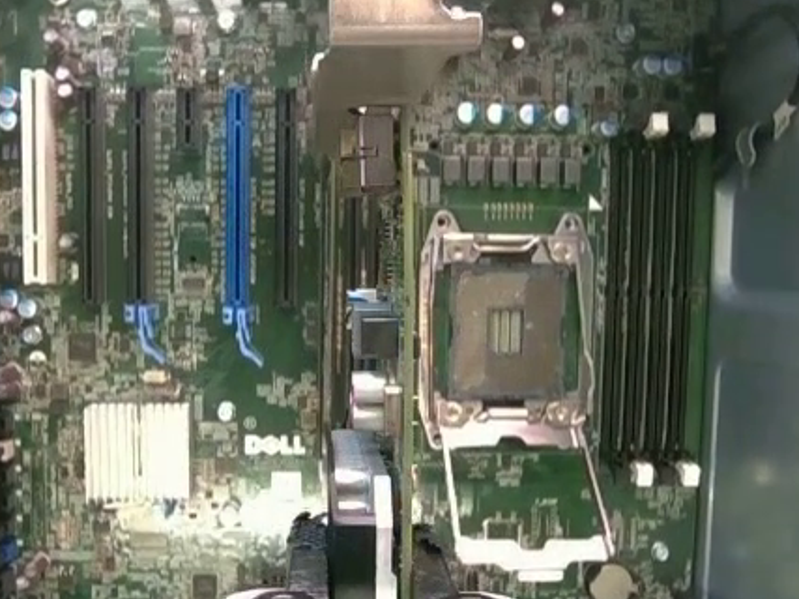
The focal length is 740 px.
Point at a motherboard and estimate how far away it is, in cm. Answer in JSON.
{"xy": [158, 219], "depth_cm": 31.2}
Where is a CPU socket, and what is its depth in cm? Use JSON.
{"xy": [511, 379], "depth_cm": 32.1}
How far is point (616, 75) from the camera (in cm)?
31.6
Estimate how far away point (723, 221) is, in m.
0.318
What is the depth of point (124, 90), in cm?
30.7
